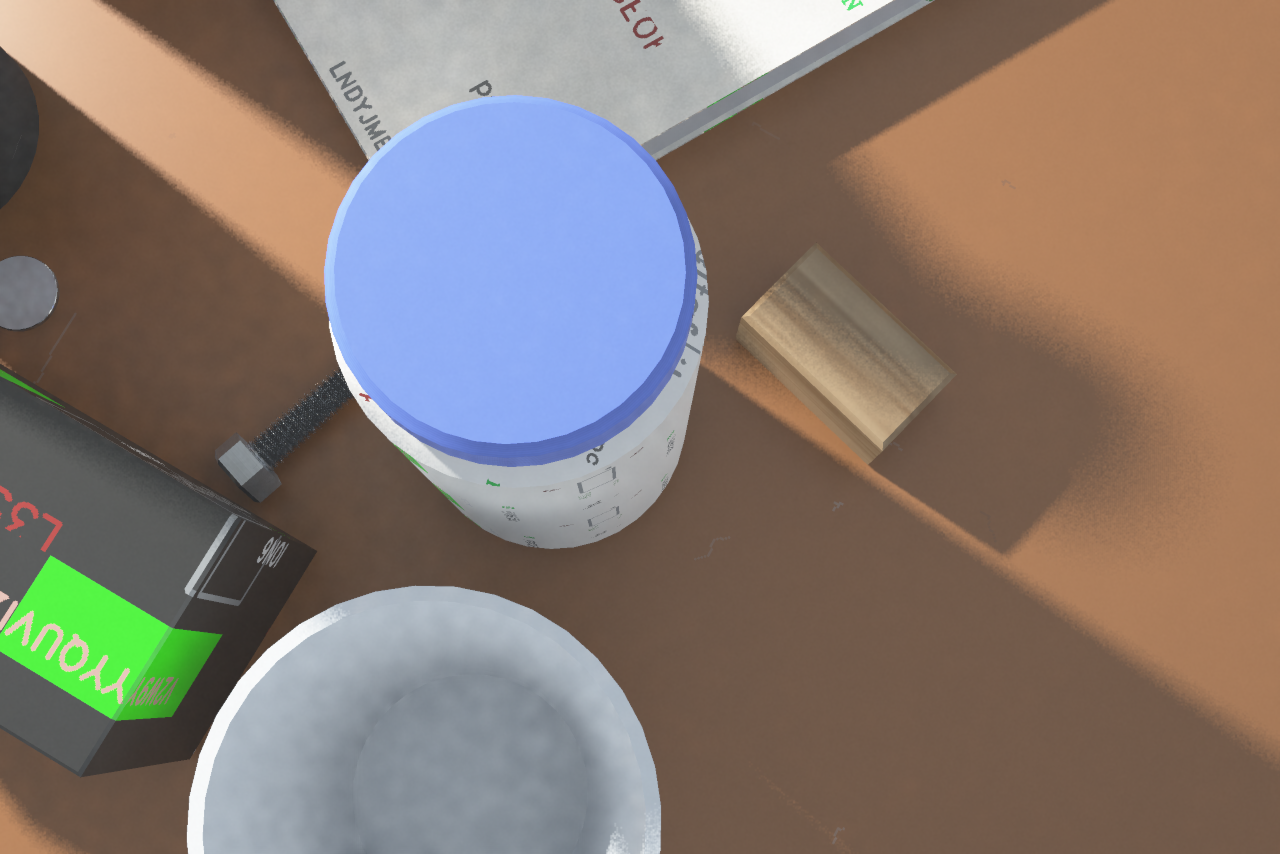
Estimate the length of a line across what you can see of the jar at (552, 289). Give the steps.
Physical size ~ 6.6 cm
Endpoints: (396, 446), (666, 176)
Apparent size = sqrt((666 - 396)**2 + (446 - 176)**2) = 382 px
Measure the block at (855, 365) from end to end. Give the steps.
Physical size ~ 4.7 cm
Endpoints: (772, 286), (912, 419)
Apparent size = sqrt((912 - 772)**2 + (419 - 286)**2) = 193 px
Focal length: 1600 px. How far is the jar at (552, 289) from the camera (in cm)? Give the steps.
Distance from the camera = focal length * physical size / apparent size = 1600 * 6.6 / 382 = 27.6 cm
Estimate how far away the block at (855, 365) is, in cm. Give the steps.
Distance from the camera = focal length * physical size / apparent size = 1600 * 4.7 / 193 = 39.0 cm
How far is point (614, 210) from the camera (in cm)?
26.6
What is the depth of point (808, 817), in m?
0.399
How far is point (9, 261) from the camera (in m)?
0.419
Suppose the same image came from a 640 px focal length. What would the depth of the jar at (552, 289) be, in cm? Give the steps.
Distance from the camera = focal length * physical size / apparent size = 640 * 6.6 / 382 = 11.1 cm
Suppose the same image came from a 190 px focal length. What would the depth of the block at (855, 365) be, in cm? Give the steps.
Distance from the camera = focal length * physical size / apparent size = 190 * 4.7 / 193 = 4.6 cm
